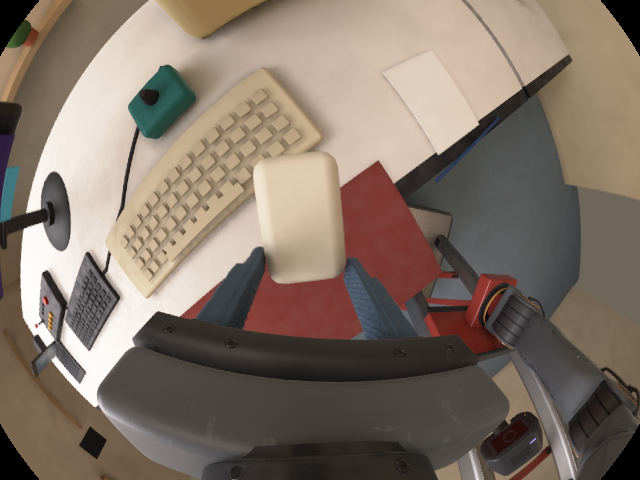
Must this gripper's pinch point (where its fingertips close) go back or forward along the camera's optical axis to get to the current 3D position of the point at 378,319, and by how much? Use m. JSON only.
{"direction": "back", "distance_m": 0.092}

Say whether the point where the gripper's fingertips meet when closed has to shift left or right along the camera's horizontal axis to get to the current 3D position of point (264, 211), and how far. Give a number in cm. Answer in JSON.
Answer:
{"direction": "left", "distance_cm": 3.0}

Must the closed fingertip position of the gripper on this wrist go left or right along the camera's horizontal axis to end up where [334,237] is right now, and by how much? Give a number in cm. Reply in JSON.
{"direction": "right", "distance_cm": 2.5}

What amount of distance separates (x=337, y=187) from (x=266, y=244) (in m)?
0.073

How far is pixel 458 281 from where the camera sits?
148.0 cm

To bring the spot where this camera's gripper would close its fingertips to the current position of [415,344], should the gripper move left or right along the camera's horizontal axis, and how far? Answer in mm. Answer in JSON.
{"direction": "right", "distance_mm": 50}

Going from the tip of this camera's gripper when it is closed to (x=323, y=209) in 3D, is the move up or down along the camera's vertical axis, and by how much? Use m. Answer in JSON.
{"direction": "up", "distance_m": 0.046}

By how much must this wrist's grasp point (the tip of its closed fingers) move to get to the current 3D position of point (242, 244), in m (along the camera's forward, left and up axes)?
(0.322, 0.179, 0.012)

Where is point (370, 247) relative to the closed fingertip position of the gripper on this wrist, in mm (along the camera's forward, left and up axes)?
(344, -140, 4)

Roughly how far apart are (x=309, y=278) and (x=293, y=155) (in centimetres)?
10.1

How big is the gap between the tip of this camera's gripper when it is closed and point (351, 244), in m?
0.350

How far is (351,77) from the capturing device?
0.436 metres

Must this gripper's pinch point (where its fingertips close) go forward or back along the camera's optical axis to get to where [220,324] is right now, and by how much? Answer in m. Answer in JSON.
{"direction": "back", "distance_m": 0.120}

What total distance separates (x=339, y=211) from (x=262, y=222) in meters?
0.062

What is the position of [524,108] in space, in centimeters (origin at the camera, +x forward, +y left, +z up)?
(111.9, -181.6, 116.8)

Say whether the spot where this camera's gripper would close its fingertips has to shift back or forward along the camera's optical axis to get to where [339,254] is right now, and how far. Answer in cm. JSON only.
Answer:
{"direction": "back", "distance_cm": 2.4}

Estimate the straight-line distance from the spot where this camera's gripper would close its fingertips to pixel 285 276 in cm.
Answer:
3.0

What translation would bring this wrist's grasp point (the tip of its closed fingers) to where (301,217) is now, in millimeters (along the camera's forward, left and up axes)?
(-37, 1, 40)

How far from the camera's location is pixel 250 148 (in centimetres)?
43.7

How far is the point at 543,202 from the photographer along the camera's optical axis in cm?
137.0
